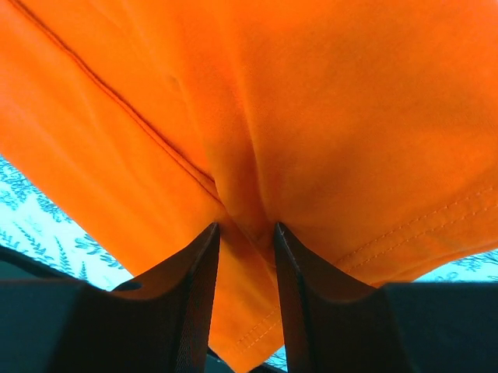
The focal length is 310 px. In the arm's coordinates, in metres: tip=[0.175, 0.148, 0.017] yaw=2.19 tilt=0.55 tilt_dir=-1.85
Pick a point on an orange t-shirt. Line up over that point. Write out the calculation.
Orange t-shirt: at (338, 120)
Spot straight below the gripper: (246, 229)
Offset right in the picture ≈ 0.036 m
Offset up in the picture ≈ 0.055 m
Picture right, in the arm's axes = (cos(yaw), sin(yaw)) = (cos(2.19), sin(2.19)) = (-0.580, 0.814)
Picture up, in the arm's axes = (-sin(yaw), cos(yaw)) = (-0.814, -0.580)
Move = offset right × picture right + offset up × picture up = 0.036 × (-0.580, 0.814) + 0.055 × (-0.814, -0.580) = (-0.066, -0.003) m
Target = tip + move = (0.175, 0.148) + (-0.066, -0.003) = (0.109, 0.145) m
Distance to move = √((-0.066)² + (-0.003)²) = 0.066 m
Lined up to begin with (within 0.02 m)? 0.066 ≥ 0.02, so no
